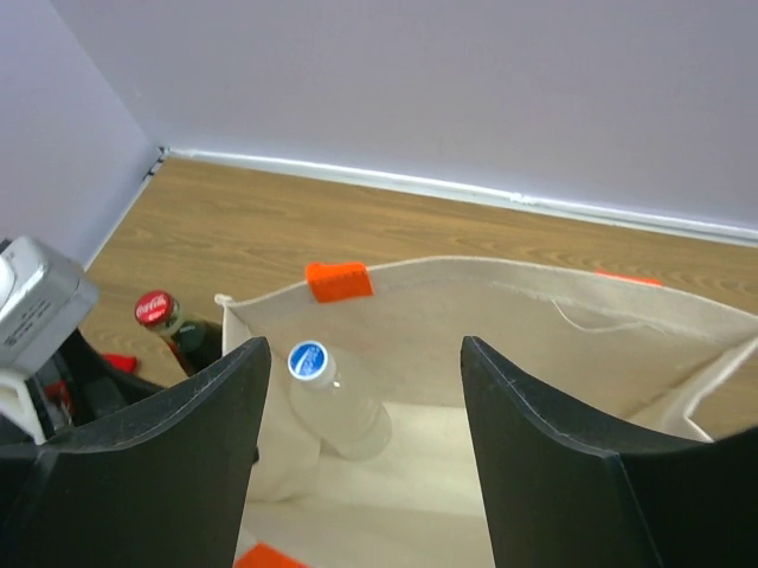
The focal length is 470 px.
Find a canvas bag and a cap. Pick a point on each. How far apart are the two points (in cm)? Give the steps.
Canvas bag: pixel (637, 349), depth ≈ 29.6 cm
Cap: pixel (154, 308), depth ≈ 32.1 cm
Offset across the image ≈ 32.3 cm
Depth offset = 32.1 − 29.6 = 2.5 cm
Total distance = √(offset across the image² + depth offset²) = √(32.3² + 2.5²) = 32.4 cm
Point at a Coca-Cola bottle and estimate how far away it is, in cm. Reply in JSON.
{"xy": [193, 337], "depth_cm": 35.5}
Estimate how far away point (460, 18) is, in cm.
45.9
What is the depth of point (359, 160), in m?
0.69
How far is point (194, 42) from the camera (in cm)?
59.2
